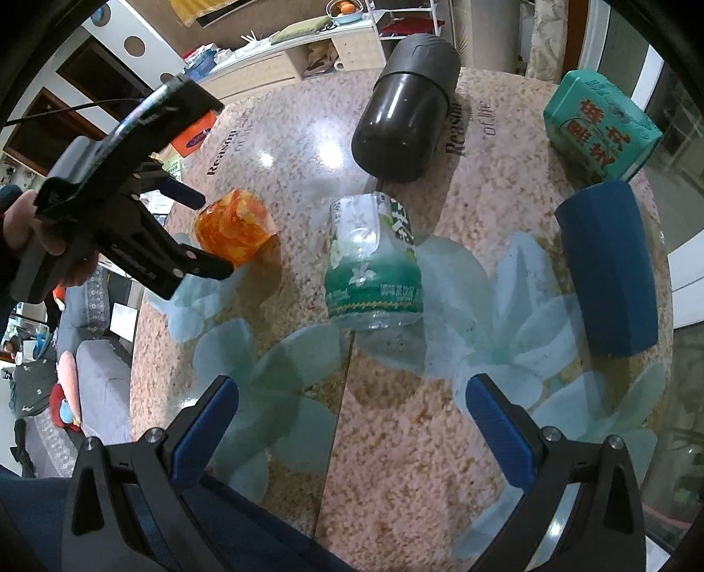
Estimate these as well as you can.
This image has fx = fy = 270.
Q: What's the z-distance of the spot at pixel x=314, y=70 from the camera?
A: Approx. 132.7 cm.
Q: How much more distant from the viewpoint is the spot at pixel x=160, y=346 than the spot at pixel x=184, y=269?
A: Approx. 12.8 cm.
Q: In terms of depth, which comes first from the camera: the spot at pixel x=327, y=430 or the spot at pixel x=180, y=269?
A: The spot at pixel x=180, y=269.
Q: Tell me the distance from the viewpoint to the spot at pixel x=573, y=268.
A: Approx. 15.8 cm.
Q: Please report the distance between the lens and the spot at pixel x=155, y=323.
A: Approx. 28.8 cm.
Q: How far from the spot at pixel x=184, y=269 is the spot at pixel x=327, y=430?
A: Approx. 16.1 cm.
